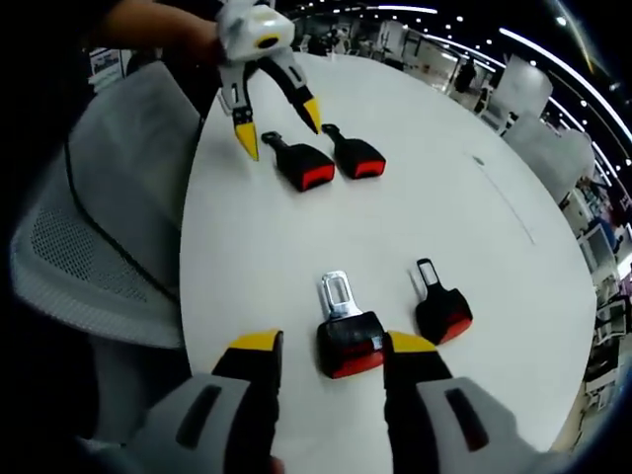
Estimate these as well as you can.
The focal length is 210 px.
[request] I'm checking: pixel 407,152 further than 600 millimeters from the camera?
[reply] No.
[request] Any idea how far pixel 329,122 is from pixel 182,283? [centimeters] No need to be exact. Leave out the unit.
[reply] 36
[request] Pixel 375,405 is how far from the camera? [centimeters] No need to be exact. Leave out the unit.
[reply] 13
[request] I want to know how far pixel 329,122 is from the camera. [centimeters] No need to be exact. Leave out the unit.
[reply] 35
